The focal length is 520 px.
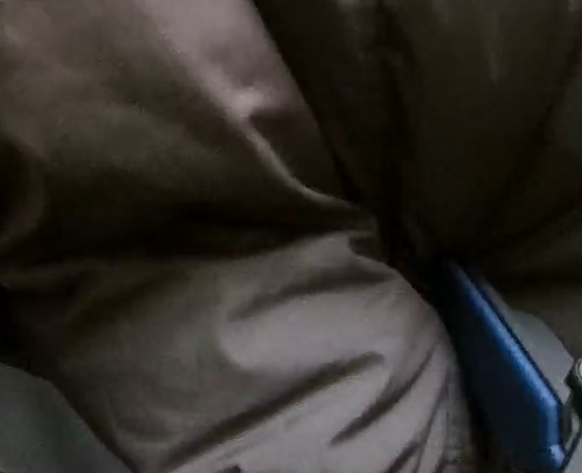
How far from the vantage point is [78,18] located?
62 millimetres

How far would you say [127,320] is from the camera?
84 millimetres

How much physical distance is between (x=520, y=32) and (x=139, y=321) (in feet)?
0.268

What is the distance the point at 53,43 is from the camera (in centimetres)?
6.3

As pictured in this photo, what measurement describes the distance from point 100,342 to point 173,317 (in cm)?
1.5

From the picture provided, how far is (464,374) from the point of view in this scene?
4.16 inches

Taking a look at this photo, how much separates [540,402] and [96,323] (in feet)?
0.249

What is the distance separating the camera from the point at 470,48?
8.3 centimetres

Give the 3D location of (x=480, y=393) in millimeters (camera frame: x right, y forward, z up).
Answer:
(39, 100, -33)

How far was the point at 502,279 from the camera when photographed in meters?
0.117

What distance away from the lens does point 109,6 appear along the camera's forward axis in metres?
0.063

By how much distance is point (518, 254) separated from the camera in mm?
114

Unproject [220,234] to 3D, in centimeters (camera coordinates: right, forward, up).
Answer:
(-1.2, 8.7, 0.0)

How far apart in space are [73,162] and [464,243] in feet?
0.287

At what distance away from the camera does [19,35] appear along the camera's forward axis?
0.060 metres

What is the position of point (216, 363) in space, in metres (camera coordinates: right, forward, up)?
(-0.011, 0.079, -0.020)
